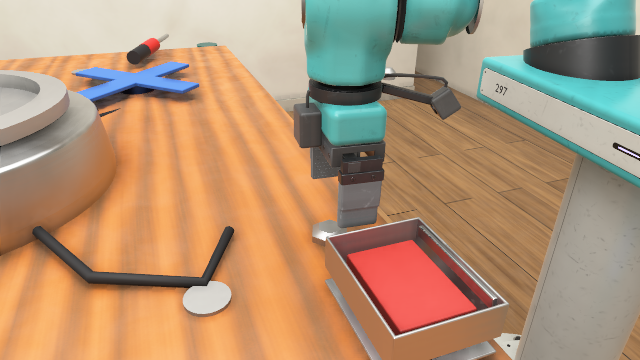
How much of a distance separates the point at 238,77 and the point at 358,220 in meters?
0.73

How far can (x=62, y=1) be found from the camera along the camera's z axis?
7.541 feet

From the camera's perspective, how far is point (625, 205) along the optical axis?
2.275 feet

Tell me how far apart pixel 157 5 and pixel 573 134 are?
2.34m

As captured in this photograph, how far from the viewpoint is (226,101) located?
0.93 metres

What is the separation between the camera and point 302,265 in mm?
475

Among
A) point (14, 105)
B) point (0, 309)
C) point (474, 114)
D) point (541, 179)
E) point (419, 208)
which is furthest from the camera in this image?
point (474, 114)

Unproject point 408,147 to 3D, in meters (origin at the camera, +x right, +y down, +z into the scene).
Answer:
(0.480, -0.176, 2.508)

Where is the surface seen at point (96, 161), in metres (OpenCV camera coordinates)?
(-0.283, -0.023, 0.585)

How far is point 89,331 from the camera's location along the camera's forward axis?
0.39 m

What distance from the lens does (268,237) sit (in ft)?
1.70

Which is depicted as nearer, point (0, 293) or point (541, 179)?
point (0, 293)

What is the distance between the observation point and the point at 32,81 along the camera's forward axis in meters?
0.64

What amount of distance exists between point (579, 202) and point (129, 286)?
0.68 metres

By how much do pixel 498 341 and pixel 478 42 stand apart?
7.861 ft

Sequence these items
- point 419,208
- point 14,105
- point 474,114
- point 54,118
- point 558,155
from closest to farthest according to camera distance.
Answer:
point 54,118
point 14,105
point 419,208
point 558,155
point 474,114

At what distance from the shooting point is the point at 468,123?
9.311 feet

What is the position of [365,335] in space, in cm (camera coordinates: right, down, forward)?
(3.8, 13.0, 38.7)

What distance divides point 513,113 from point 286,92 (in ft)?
7.45

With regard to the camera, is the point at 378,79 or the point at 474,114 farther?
the point at 474,114

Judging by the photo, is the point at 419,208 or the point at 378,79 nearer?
the point at 378,79

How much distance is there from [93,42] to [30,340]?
7.908 feet

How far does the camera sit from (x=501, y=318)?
35.5 centimetres
